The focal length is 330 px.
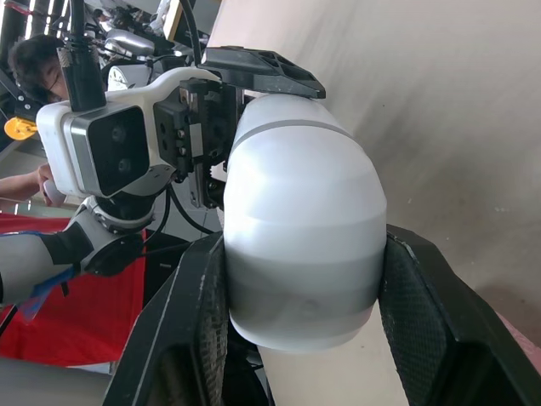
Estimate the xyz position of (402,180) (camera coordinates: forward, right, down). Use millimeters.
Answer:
(171, 68, -12)

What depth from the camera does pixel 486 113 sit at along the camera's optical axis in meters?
0.140

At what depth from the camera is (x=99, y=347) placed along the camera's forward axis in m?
0.772

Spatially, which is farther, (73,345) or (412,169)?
(73,345)

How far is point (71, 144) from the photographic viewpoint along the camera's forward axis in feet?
0.501

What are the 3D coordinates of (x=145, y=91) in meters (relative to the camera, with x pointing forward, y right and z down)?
(0.181, -0.068, -0.061)

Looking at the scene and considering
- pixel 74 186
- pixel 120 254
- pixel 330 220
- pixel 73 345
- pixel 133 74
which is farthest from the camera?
pixel 73 345

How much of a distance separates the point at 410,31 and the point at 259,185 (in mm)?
168

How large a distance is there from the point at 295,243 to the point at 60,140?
133 millimetres

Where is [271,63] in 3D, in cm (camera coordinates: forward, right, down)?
(15.6, 0.1, -6.5)

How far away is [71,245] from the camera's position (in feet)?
1.041

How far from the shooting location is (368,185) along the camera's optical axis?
0.271 ft

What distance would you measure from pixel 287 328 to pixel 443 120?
129 mm

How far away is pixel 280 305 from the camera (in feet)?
0.263

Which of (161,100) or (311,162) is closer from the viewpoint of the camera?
(311,162)

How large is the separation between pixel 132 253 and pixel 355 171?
0.329 meters

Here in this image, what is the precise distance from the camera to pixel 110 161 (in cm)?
16.4

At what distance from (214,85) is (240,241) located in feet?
0.428

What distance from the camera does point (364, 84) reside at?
0.708 ft

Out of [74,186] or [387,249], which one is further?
[74,186]

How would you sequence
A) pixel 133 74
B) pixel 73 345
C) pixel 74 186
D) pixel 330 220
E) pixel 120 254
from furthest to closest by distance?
pixel 73 345 > pixel 120 254 > pixel 133 74 > pixel 74 186 > pixel 330 220

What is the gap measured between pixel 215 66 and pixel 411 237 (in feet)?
0.435

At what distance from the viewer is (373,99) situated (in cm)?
20.6
